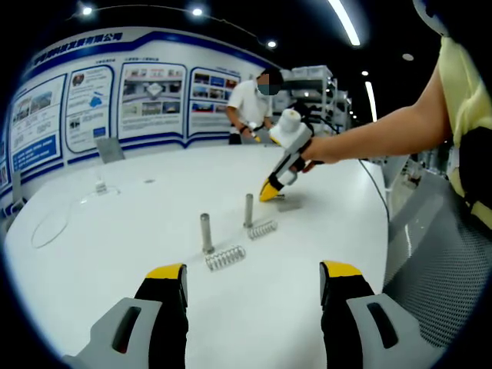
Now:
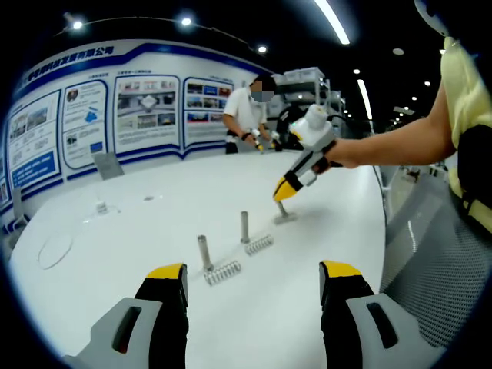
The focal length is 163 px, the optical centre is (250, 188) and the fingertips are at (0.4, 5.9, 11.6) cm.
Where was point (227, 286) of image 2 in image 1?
[229, 273]
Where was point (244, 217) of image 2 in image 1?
[248, 200]
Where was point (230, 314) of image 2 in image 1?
[231, 302]
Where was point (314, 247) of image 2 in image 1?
[315, 237]
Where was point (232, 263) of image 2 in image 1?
[235, 248]
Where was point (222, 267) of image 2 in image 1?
[224, 252]
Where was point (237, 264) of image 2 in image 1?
[239, 250]
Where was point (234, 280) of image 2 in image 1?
[236, 267]
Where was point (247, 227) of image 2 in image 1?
[251, 211]
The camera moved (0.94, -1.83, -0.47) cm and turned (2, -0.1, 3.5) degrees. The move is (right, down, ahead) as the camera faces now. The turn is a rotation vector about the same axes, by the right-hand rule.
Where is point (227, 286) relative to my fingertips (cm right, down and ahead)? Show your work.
Match in image 1: (229, 273)
Lens distortion: too large to triangulate
Estimated depth ≈ 18.5 cm
Right of the camera ≈ -3.0 cm
Down from the camera ≈ 12.8 cm
From the fingertips = (right, down, depth) - fingertips = (-3.0, 12.8, 18.5) - (0.4, 5.9, 11.6) = (-3.4, 6.9, 6.9) cm
If I closed now, would that point be between the fingertips? no
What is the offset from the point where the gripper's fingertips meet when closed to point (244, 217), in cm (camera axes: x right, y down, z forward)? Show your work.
Match in image 1: (248, 200)
Lens distortion: too large to triangulate
Estimated depth ≈ 25.8 cm
Right of the camera = (x - centre x) × depth / focal length = (244 - 250) × 25.8 / 163 = -0.9 cm
Down from the camera = (y - centre y) × depth / focal length = (217 - 188) × 25.8 / 163 = 4.6 cm
From the fingertips = (right, down, depth) - fingertips = (-0.9, 4.6, 25.8) - (0.4, 5.9, 11.6) = (-1.3, -1.3, 14.2) cm
If I closed now, would that point be between the fingertips? no
